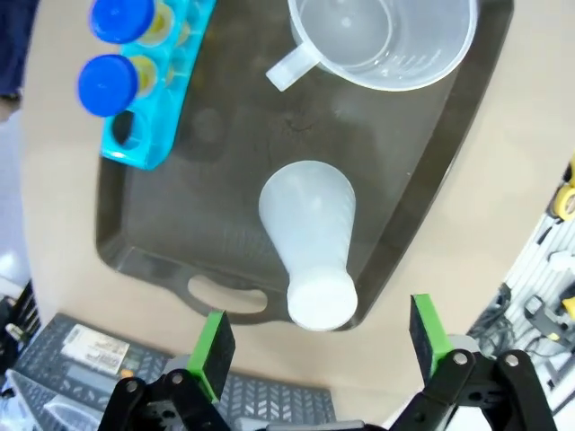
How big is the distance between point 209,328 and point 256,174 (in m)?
0.18

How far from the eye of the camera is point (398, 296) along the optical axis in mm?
358

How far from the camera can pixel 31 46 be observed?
0.21 meters

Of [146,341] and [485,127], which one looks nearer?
[485,127]

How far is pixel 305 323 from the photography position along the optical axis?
0.17 meters

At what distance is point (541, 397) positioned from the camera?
2.46 inches

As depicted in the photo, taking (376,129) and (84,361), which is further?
(84,361)

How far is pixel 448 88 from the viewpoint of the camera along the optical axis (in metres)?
0.25

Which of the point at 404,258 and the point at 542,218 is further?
the point at 542,218

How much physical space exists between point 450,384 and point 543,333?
0.73 meters

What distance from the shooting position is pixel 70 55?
0.738 ft

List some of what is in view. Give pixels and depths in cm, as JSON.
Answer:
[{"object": "rack", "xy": [154, 90], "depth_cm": 19.4}, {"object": "flask", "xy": [308, 235], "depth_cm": 19.9}]

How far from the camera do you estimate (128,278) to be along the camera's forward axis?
0.34 metres

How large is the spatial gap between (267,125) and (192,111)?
6.4 cm

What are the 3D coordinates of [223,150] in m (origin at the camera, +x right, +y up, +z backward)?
(-0.057, 0.060, -0.271)

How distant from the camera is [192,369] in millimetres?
101

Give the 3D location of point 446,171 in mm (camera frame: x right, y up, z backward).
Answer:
(134, 41, -254)

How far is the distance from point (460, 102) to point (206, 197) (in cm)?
24.1
